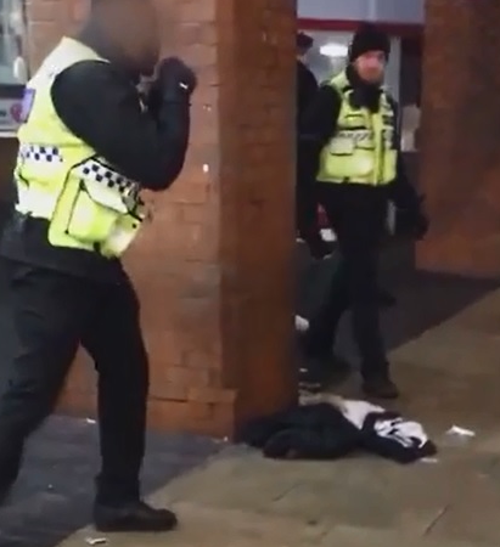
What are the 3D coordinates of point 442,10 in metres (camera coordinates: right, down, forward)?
(1.46, -2.00, 9.57)

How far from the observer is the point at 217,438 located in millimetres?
5321

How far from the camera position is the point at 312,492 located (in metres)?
4.71

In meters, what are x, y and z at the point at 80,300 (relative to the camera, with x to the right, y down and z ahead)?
(-0.52, 0.08, 3.89)

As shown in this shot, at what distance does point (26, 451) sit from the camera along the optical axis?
17.0 ft

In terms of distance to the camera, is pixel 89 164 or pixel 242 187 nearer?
pixel 89 164

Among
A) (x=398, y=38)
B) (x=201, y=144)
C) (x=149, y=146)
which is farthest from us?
(x=398, y=38)

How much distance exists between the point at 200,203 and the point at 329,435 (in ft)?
3.52

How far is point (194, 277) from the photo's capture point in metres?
5.21

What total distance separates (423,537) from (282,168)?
71.5 inches

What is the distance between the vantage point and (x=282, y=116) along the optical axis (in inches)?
212

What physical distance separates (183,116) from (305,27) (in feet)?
28.7

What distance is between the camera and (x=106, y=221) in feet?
12.5

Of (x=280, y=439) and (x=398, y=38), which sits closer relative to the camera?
(x=280, y=439)

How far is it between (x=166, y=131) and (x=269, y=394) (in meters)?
2.04

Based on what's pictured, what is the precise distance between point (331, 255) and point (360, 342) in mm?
1188

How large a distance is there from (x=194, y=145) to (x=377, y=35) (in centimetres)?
135

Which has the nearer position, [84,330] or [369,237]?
[84,330]

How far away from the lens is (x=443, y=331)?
7655 mm

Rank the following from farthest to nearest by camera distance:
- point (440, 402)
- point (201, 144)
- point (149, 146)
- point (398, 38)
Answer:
point (398, 38) → point (440, 402) → point (201, 144) → point (149, 146)

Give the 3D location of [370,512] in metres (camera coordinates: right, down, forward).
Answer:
(0.43, 0.85, 4.52)

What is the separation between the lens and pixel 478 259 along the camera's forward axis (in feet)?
32.1

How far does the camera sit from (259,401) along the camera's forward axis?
545 cm
